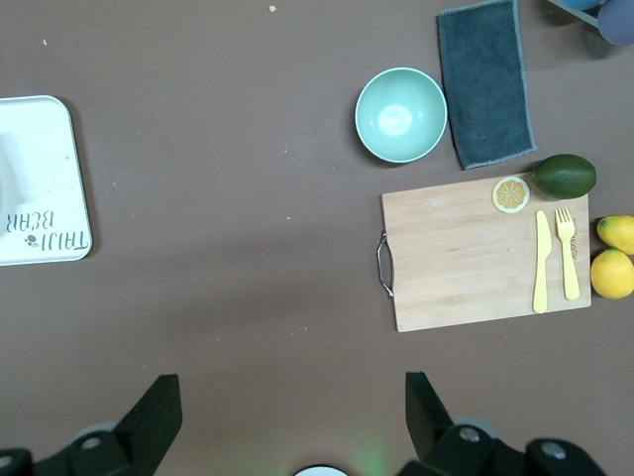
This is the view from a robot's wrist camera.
> Using a camera-centered coordinate system with x forward, y left, z up, where is the lemon slice, in mm?
(611, -309, 75)
